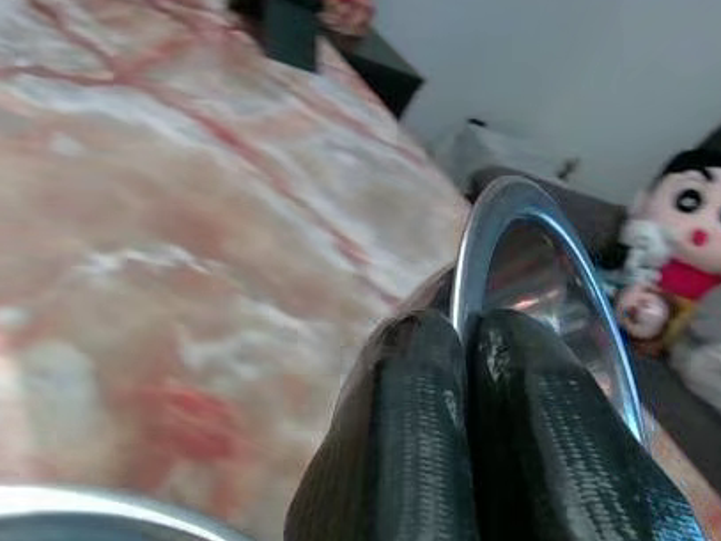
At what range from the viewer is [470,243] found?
11.2 cm

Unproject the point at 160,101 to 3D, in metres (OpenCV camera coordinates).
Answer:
(-0.134, -0.113, 0.493)

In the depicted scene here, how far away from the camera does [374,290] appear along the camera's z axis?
17.45 inches

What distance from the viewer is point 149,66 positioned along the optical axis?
0.53 m

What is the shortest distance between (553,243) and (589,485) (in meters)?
0.11

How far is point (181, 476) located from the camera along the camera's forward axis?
0.27 m

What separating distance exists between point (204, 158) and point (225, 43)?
0.23 meters

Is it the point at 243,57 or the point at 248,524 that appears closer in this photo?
the point at 248,524

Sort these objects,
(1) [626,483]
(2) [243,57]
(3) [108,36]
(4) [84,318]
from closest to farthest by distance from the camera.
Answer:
(1) [626,483] < (4) [84,318] < (3) [108,36] < (2) [243,57]

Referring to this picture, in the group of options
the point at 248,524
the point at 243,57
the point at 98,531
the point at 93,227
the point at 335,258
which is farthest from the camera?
the point at 243,57

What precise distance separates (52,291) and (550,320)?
22.1 cm

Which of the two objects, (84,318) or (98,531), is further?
(84,318)

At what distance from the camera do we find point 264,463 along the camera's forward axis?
0.29 metres

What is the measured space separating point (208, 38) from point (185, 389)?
0.43 meters

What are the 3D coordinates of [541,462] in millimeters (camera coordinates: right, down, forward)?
(16, 17, 64)

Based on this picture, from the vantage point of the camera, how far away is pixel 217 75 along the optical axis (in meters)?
0.58

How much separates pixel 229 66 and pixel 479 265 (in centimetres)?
54.2

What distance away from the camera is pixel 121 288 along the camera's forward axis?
0.33 meters

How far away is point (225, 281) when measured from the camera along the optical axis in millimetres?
373

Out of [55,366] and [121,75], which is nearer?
[55,366]

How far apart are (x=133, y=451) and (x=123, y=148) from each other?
21.8 cm

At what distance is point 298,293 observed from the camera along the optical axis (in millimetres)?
398

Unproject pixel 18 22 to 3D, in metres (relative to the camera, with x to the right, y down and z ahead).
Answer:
(-0.223, -0.162, 0.485)
